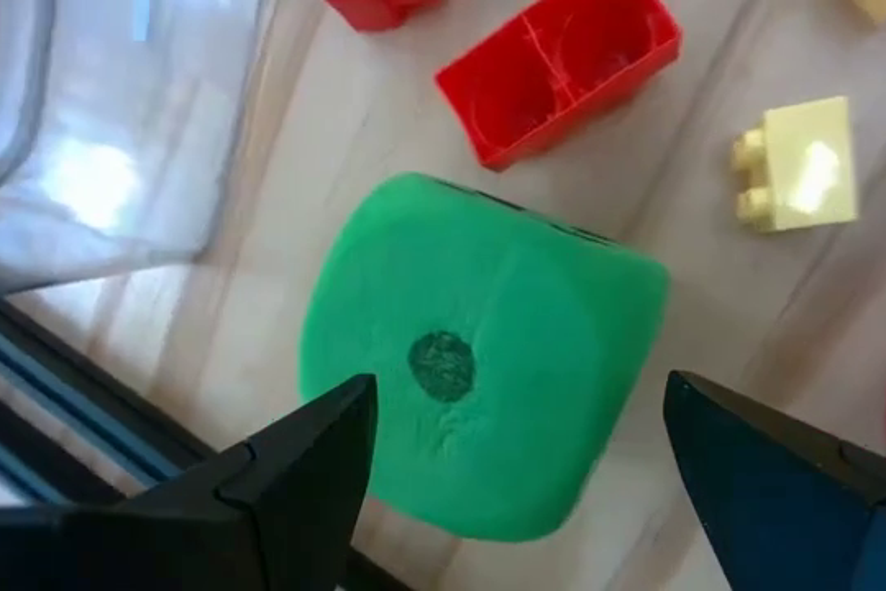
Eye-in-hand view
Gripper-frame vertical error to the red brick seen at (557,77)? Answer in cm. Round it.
up by 6 cm

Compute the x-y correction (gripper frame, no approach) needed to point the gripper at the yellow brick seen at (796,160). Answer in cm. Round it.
right by 7 cm, then up by 4 cm

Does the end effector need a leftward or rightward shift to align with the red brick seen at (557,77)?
right

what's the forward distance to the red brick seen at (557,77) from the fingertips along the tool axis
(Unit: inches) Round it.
3 in

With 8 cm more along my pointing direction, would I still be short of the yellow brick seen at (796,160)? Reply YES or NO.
NO

